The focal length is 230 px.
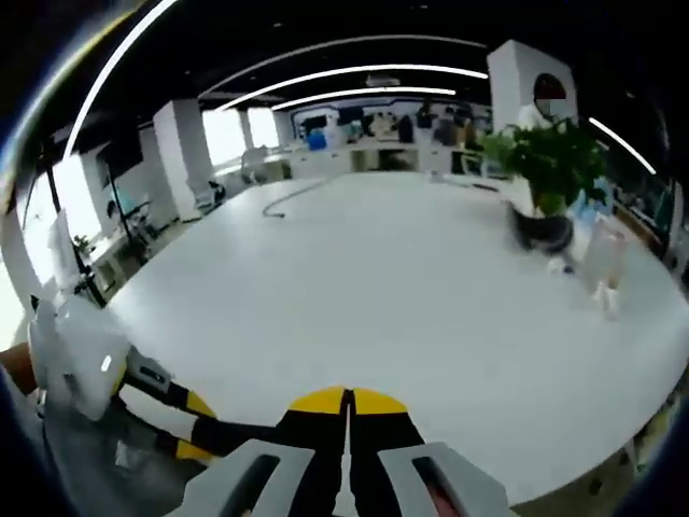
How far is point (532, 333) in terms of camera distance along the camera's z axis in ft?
0.729

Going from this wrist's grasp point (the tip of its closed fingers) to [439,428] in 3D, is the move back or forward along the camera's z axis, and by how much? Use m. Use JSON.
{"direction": "forward", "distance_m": 0.038}

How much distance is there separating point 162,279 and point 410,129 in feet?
11.388

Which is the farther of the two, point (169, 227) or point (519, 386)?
point (169, 227)

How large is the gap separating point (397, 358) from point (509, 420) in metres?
0.148

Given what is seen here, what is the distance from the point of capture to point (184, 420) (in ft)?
0.584

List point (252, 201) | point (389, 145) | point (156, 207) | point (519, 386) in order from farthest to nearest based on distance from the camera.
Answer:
1. point (156, 207)
2. point (389, 145)
3. point (252, 201)
4. point (519, 386)

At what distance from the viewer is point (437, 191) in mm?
712

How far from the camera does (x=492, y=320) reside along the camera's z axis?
255mm

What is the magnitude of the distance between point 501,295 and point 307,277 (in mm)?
317

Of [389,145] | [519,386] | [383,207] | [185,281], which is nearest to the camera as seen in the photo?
[519,386]

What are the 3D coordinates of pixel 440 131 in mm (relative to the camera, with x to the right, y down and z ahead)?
(1324, -2049, 2505)

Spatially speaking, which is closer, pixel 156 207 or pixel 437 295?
pixel 437 295

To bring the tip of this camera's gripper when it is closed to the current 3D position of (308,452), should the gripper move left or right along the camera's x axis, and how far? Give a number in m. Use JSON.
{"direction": "left", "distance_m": 0.022}

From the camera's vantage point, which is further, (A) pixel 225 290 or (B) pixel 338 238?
(B) pixel 338 238

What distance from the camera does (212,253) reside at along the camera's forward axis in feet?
1.703

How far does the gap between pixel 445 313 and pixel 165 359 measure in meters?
0.420

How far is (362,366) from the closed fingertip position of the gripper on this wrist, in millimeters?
116

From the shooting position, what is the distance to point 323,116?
4385 mm

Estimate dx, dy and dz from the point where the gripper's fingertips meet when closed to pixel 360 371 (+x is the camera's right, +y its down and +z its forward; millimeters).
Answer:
(4, 45, 104)

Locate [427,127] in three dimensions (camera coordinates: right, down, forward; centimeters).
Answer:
(119.2, -220.0, 263.7)

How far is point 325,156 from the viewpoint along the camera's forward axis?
251.0 cm

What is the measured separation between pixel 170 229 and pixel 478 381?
4.874 meters

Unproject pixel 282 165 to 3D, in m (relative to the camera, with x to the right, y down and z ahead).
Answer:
(-0.952, -1.687, 3.012)

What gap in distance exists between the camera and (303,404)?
0.081 m

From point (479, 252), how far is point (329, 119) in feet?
18.079

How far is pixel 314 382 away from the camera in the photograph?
22.5 cm
